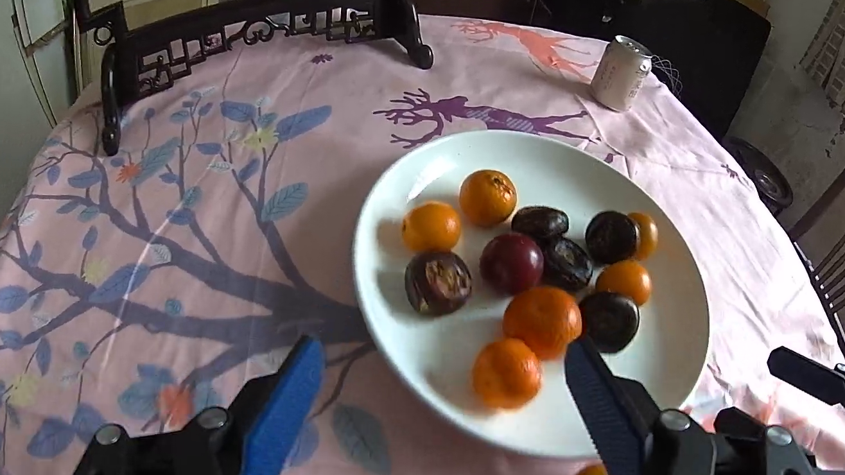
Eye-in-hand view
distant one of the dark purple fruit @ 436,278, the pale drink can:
The pale drink can
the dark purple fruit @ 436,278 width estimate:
0.04 m
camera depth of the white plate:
0.22 m
